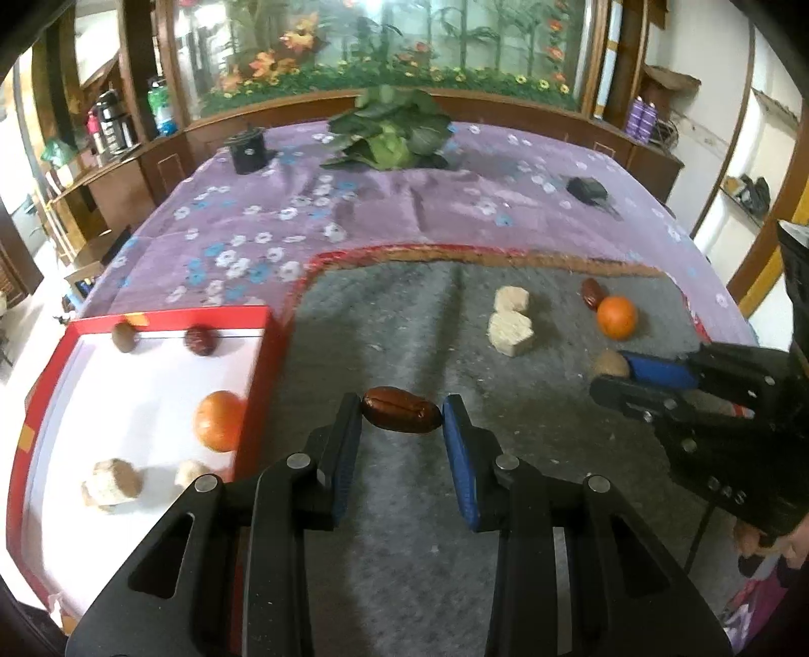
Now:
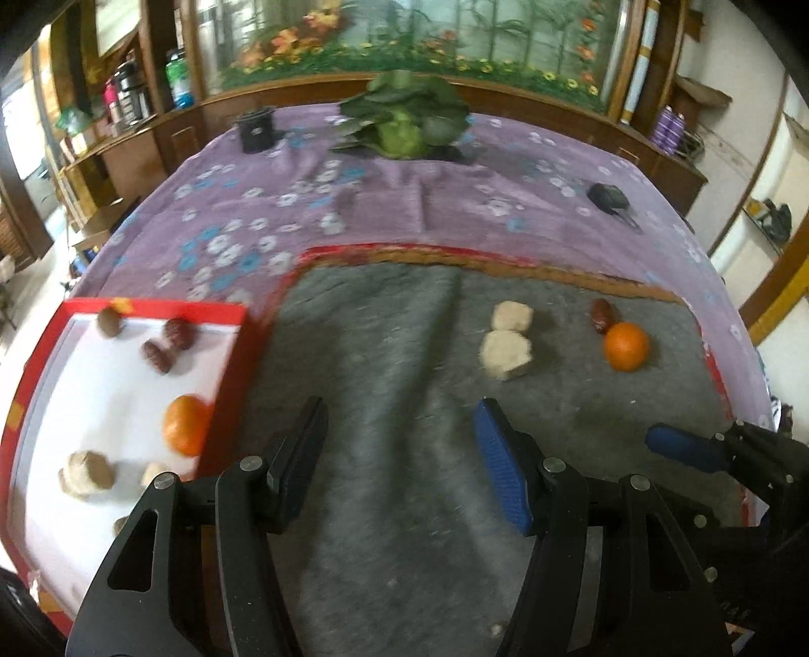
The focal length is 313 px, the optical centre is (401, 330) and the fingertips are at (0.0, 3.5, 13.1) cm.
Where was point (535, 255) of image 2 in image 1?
[525, 246]
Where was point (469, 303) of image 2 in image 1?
[471, 292]
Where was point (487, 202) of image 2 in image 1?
[475, 203]
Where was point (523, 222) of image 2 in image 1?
[511, 218]
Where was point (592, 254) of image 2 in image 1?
[577, 242]
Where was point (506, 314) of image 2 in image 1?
[506, 298]
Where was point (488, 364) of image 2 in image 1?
[496, 342]
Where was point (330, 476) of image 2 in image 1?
[365, 454]
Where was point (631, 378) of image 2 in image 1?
[625, 346]
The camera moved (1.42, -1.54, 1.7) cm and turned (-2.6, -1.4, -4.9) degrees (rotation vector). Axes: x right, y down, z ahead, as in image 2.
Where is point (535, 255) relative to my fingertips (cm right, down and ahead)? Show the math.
Match in image 1: (525, 246)
Lens distortion: small
Corrected for the turn = (525, 246) rotated by (2.6, 1.4, 4.9) degrees = (543, 241)
Disparity in y = 241 - 255 = -14 px
Pixels from centre = 241 - 330 = -89 px
Depth = (focal length * move down - pixels from centre * move ahead) / disparity = (313 * (-1.54) - (-89) * 1.7) / (-14) = (-482.02 - (-151.3)) / (-14) = -330.72 / (-14) = 23.6 cm
Right of the camera: about 11.1 cm
Down from the camera: about -6.1 cm
Offset = (right, down, depth) - fingertips = (11.1, -6.1, 23.6) - (0.0, 3.5, 13.1) = (11.1, -9.6, 10.5) cm
Between the fingers? no
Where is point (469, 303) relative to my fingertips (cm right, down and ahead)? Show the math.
Match in image 1: (471, 292)
Lens distortion: small
Corrected for the turn = (471, 292) rotated by (2.6, 1.4, 4.9) degrees = (483, 284)
Disparity in y = 284 - 303 = -19 px
Pixels from centre = 284 - 330 = -46 px
Depth = (focal length * move down - pixels from centre * move ahead) / disparity = (313 * (-1.54) - (-46) * 1.7) / (-19) = (-482.02 - (-78.2)) / (-19) = -403.82 / (-19) = 21.3 cm
Right of the camera = (x - centre x) * depth / focal length = (469 - 401) * 21.3 / 313 = 4.6 cm
Down from the camera = (y - centre y) * depth / focal length = (303 - 330) * 21.3 / 313 = -1.8 cm
Offset = (right, down, depth) - fingertips = (4.6, -1.8, 21.3) - (0.0, 3.5, 13.1) = (4.6, -5.3, 8.2) cm
Between the fingers? no
